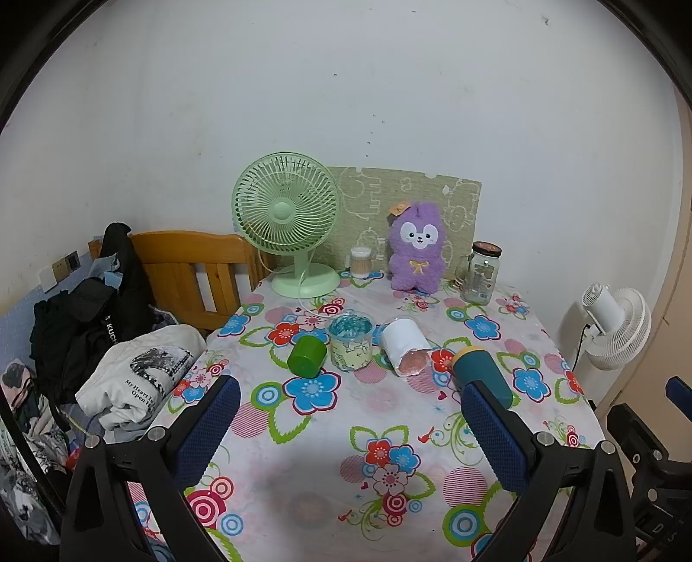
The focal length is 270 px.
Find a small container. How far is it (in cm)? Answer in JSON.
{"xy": [361, 263], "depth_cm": 69.8}
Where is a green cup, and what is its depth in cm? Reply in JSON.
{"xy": [306, 356], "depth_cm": 38.2}
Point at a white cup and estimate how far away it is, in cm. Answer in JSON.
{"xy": [405, 346], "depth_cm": 38.4}
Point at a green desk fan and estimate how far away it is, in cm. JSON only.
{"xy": [288, 225], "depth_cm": 49.4}
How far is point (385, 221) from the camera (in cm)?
68.4
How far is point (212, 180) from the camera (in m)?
0.660
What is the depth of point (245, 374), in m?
0.402
